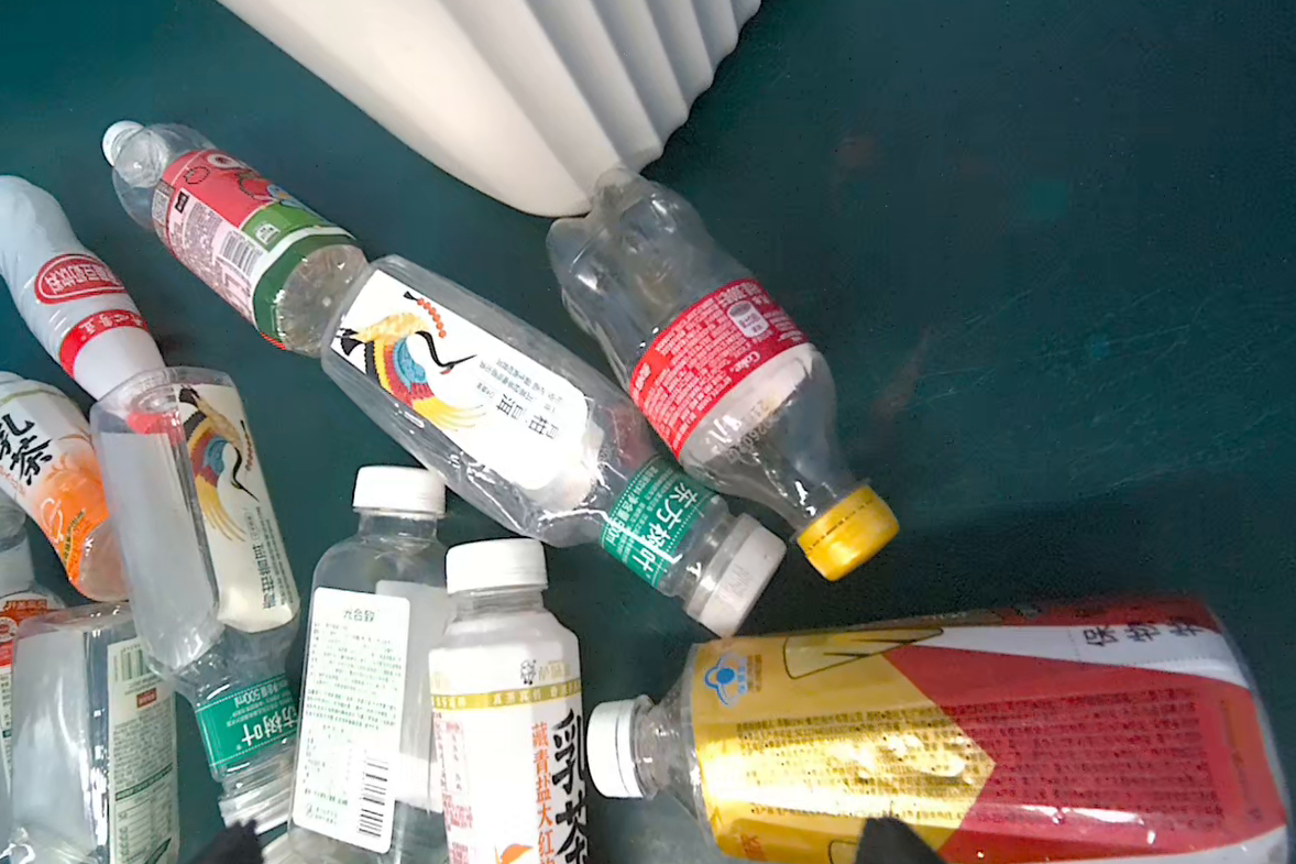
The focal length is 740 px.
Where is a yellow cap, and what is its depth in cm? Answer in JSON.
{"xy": [858, 525], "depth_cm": 23.6}
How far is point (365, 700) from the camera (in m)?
0.312
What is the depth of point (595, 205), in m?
0.287
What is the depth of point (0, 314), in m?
0.538
